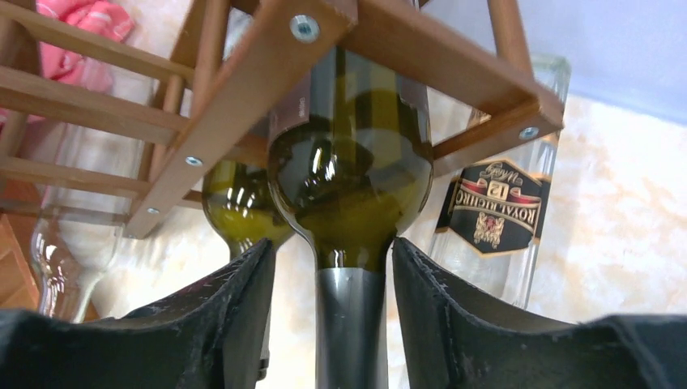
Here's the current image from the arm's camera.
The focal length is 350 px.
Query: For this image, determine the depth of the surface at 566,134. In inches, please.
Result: around 11.9 in
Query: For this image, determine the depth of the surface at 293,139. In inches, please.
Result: around 5.4 in
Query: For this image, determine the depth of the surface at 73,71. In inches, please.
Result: around 14.0 in
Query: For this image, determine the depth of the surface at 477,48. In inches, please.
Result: around 4.7 in
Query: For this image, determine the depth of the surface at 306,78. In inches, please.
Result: around 5.4 in
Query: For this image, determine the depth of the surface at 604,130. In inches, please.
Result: around 11.7 in
